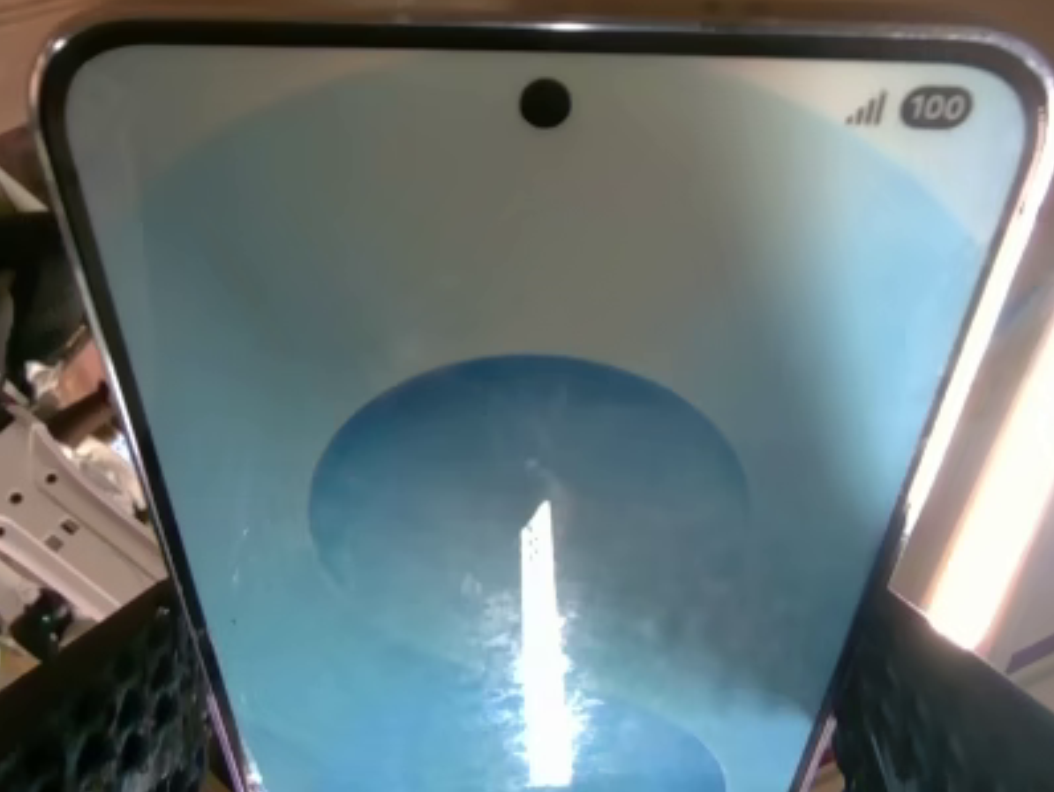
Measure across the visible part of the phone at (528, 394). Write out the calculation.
Real span ≈ 7.0 cm
Edge pixels: (117, 394), (962, 394)
Span in the image = 962 − 117 = 845 px
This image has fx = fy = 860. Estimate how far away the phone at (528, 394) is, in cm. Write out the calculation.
Depth = focal length × real span ÷ span in the image = 860 × 7.0 ÷ 845 = 7.1 cm
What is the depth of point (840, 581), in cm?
8.1
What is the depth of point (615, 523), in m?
0.08
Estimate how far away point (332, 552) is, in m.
0.08
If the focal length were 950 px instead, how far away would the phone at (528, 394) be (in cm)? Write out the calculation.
Depth = focal length × real span ÷ span in the image = 950 × 7.0 ÷ 845 = 7.9 cm
